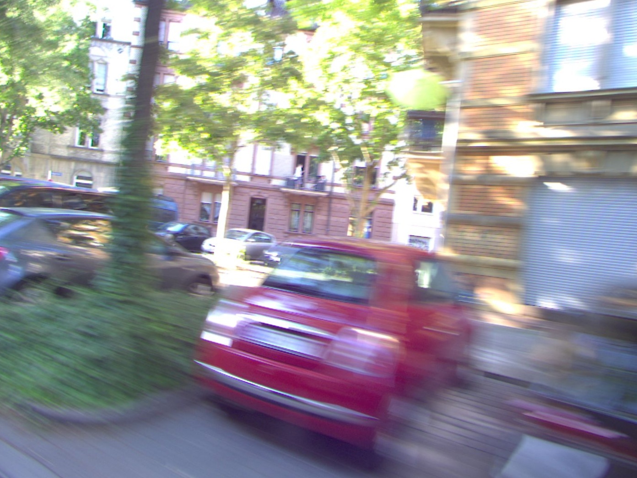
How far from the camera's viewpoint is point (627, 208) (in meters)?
8.22

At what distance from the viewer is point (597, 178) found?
8381 millimetres

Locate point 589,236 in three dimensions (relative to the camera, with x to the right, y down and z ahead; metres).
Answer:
(5.19, -0.05, 8.48)

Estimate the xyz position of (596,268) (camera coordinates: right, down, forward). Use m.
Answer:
(5.24, 0.54, 8.34)

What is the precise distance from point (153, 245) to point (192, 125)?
908cm

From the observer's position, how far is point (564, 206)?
28.7 ft

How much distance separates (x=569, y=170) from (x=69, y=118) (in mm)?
28402

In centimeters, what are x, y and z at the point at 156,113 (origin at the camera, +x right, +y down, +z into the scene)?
(-159, -119, 454)

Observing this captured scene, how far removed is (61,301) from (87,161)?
2935 cm

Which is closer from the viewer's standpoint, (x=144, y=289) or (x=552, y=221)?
(x=144, y=289)

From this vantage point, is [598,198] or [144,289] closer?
[144,289]

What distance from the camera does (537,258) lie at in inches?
352

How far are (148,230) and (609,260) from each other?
26.5 ft

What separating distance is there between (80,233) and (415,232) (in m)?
28.5

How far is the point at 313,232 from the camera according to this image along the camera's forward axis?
32.5 m

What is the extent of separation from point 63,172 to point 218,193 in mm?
10508

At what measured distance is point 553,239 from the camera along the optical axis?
8.83 m

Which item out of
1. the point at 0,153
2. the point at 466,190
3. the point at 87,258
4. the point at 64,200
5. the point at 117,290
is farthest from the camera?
the point at 0,153

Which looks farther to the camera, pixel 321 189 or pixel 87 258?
pixel 321 189

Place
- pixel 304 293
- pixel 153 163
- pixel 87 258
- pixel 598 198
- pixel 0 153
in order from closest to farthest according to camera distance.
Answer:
pixel 304 293 < pixel 153 163 < pixel 87 258 < pixel 598 198 < pixel 0 153

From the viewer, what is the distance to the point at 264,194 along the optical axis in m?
32.3

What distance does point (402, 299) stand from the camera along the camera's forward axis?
10.4 feet

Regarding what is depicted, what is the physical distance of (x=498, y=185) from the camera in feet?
30.3
